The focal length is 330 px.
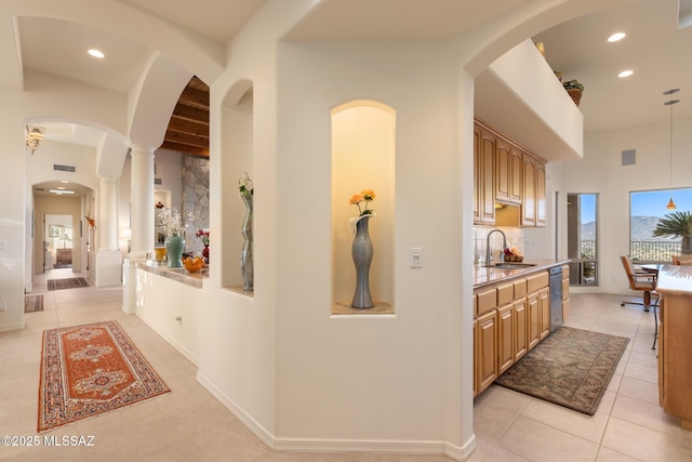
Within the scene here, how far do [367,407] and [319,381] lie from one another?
1.06ft

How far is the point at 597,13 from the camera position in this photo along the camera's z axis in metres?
3.36

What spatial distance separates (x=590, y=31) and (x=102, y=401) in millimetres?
5916

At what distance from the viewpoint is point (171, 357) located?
3.32 metres

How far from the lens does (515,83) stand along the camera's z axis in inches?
104

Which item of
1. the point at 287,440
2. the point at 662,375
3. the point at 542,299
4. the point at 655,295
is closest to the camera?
the point at 287,440

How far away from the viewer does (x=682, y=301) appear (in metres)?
2.26

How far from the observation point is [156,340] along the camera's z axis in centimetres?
384

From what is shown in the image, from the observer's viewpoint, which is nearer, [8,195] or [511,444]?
[511,444]

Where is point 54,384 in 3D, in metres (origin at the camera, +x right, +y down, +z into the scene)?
(-2.43, 1.28, 2.73)

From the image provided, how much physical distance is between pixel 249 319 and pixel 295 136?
121cm

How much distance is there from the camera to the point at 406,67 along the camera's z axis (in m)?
1.96

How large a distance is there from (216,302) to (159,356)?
143 centimetres

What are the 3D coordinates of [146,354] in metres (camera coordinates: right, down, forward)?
(-2.07, 1.28, 3.40)

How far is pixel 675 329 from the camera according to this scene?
7.45 ft

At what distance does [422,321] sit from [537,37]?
4.05 m

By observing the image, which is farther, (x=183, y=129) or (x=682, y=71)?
(x=183, y=129)

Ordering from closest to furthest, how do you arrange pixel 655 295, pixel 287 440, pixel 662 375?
pixel 287 440, pixel 662 375, pixel 655 295

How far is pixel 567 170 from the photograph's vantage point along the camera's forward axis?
7137 millimetres

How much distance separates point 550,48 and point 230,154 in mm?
4095

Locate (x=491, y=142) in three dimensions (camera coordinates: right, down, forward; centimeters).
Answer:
(158, -96, 355)

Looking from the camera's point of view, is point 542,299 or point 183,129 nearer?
point 542,299

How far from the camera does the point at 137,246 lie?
5.15 meters
